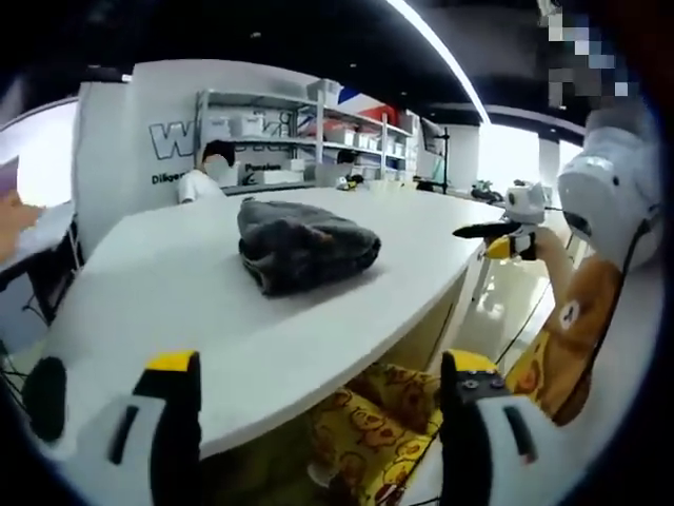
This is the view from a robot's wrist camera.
Looking at this photo, what's the depth of pixel (379, 104), in meters? No need to be exact.
Answer:
Pixel (379, 104) sits about 4.6 meters away.
What distance separates pixel (261, 73) from the camera, in meters? No need to be exact.
Answer:
2.7 meters from the camera.
Compute the depth of pixel (292, 81) in camera coordinates. Use meters. No need to be exact.
Answer:
Around 3.2 meters.
